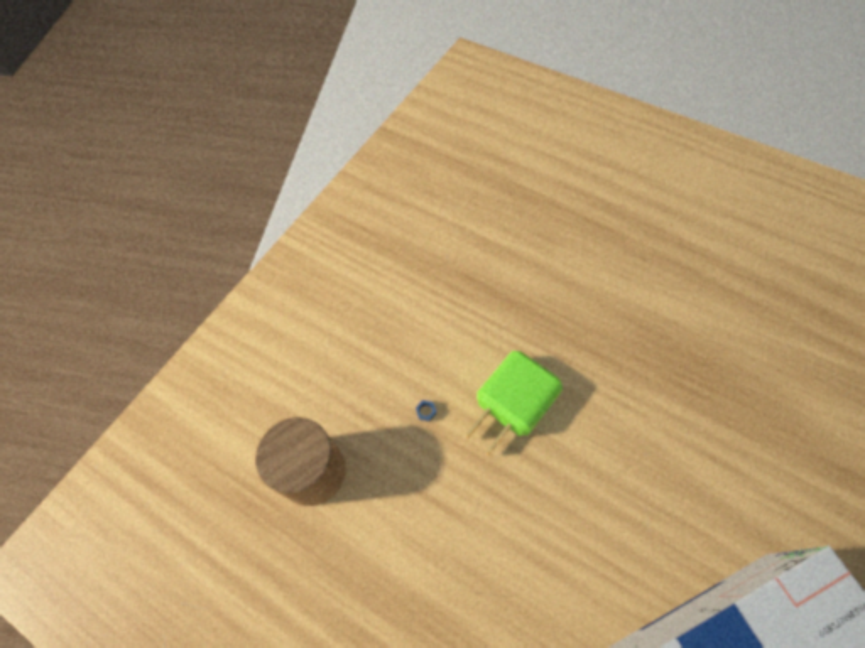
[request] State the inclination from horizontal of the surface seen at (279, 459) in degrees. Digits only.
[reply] 0
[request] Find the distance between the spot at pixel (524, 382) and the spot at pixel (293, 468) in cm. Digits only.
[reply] 11.5
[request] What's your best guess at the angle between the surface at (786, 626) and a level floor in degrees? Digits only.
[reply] 0
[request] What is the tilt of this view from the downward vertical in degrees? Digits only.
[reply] 28
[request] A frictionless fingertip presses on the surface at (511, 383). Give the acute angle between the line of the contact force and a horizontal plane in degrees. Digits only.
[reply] 90
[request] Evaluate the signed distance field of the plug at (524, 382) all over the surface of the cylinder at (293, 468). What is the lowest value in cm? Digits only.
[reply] 6.1
